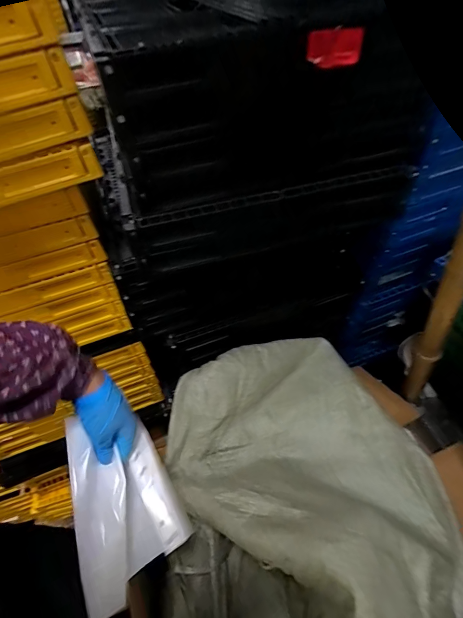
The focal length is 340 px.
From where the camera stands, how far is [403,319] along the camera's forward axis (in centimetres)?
82.1

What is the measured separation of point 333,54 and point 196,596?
672 mm

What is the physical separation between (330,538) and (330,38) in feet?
1.735

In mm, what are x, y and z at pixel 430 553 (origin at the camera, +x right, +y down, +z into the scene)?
(254, 311, 429)

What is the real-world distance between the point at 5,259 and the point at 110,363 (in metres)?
0.294

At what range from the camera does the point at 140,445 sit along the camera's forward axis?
1.452ft

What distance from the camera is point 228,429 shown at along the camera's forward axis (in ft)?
1.885

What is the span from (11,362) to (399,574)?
19.56 inches

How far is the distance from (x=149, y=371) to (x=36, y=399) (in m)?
0.384

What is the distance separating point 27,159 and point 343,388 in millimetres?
602

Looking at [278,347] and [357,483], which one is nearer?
[357,483]

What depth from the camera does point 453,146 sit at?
494 mm

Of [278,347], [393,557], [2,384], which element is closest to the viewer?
[2,384]

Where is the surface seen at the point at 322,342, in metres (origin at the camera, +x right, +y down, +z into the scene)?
(0.189, 0.069, 0.701)

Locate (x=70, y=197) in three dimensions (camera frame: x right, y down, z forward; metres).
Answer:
(-0.207, -0.143, 0.433)

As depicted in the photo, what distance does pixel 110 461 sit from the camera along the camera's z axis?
430 mm

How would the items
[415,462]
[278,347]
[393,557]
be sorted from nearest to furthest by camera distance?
[393,557] < [415,462] < [278,347]

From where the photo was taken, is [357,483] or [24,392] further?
[357,483]

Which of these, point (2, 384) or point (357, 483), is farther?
point (357, 483)

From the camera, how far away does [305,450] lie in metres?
0.577

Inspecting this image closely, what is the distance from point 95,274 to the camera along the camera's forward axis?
52.3 cm

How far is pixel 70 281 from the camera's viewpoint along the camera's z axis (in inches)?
20.37

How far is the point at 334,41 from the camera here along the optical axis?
0.345m
